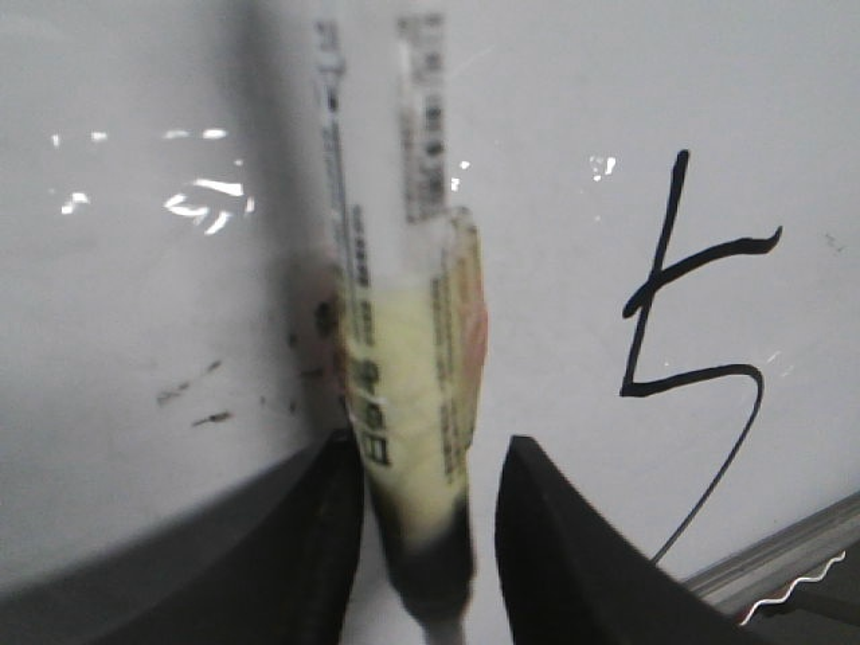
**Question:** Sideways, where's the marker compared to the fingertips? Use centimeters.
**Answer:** left: 0.2 centimetres

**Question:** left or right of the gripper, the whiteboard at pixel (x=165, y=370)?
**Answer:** left

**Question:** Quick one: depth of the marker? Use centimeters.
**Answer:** 8.7 centimetres

